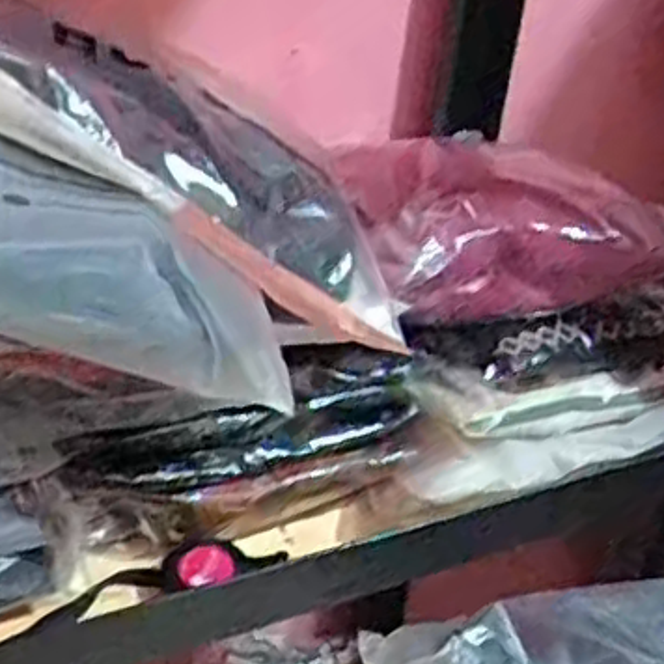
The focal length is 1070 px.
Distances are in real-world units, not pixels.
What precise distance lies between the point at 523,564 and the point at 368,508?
354mm

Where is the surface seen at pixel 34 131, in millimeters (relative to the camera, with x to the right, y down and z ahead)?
(-148, -99, 527)

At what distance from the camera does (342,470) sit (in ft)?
2.35

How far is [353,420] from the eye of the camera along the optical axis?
0.76 m

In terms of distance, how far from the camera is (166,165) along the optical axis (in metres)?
0.57

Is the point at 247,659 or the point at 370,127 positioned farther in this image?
the point at 247,659

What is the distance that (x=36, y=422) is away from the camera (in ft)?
1.95

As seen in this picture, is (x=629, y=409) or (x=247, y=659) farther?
(x=247, y=659)

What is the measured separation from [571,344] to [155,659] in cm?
71.7

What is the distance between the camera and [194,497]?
0.66 meters

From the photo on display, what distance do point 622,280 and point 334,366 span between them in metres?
0.21

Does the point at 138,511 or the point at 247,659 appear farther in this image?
the point at 247,659

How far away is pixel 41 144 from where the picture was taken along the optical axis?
532 mm

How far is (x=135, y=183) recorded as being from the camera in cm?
54.2

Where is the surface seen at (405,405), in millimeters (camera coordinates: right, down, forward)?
(51, 51, 743)

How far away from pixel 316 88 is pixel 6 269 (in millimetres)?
556

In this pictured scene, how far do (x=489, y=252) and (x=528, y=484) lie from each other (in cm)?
15.6

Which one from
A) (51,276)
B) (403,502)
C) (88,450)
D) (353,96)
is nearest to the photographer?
(51,276)

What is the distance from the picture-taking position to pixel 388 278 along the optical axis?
26.88 inches

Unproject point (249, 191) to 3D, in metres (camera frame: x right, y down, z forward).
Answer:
(-0.047, -0.080, 0.607)

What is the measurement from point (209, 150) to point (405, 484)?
0.887ft

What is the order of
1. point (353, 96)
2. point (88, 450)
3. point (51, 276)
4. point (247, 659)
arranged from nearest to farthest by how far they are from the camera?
point (51, 276), point (88, 450), point (353, 96), point (247, 659)

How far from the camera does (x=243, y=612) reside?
1251 mm
